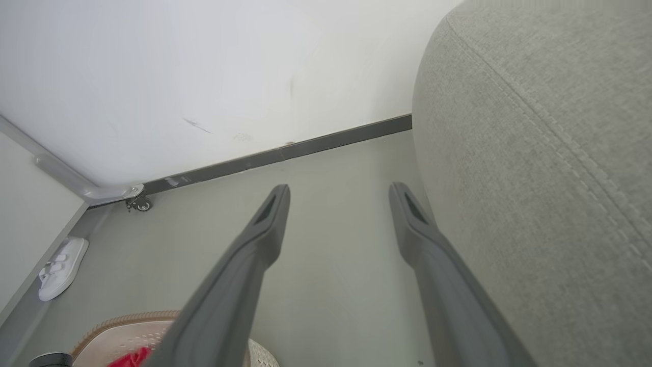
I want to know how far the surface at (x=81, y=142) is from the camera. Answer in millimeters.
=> 647
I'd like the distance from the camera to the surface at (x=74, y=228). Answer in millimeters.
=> 737
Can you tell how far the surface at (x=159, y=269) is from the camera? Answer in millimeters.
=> 584
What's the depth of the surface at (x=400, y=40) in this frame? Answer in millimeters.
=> 479
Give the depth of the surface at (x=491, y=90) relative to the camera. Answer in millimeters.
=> 169
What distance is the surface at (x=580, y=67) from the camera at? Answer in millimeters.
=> 127
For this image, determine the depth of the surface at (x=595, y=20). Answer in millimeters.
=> 136
